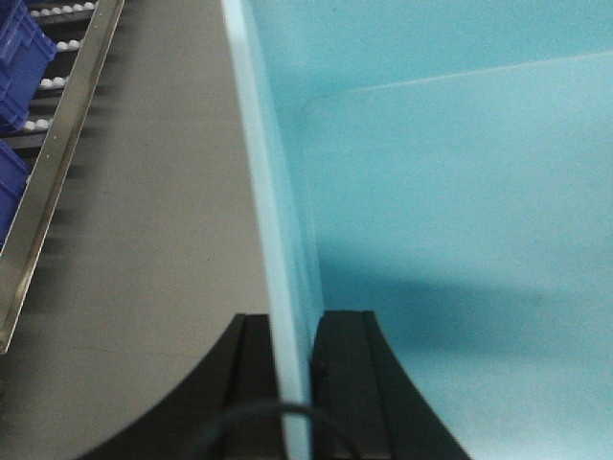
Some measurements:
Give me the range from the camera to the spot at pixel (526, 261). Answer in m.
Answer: The camera is 0.19 m from the spot at pixel (526, 261).
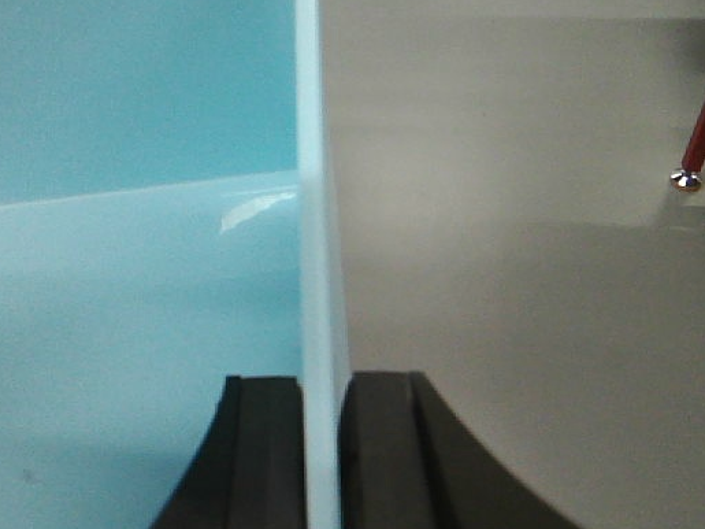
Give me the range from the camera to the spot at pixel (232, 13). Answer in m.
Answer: The camera is 0.24 m from the spot at pixel (232, 13).
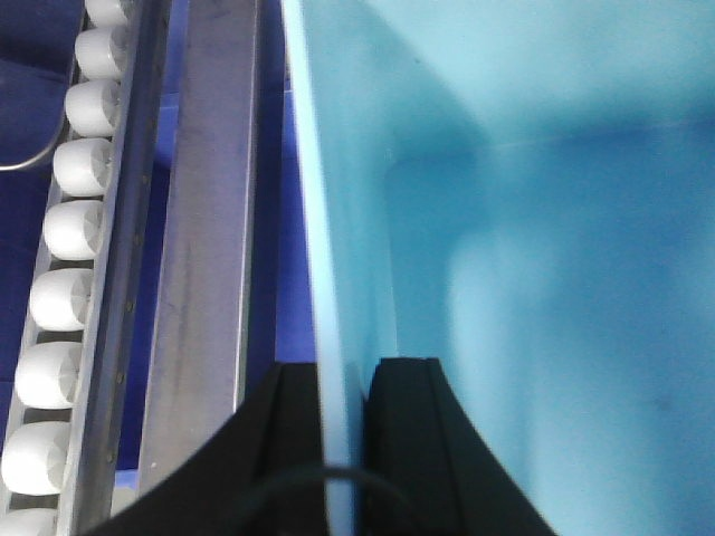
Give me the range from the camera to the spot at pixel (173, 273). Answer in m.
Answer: The camera is 0.23 m from the spot at pixel (173, 273).
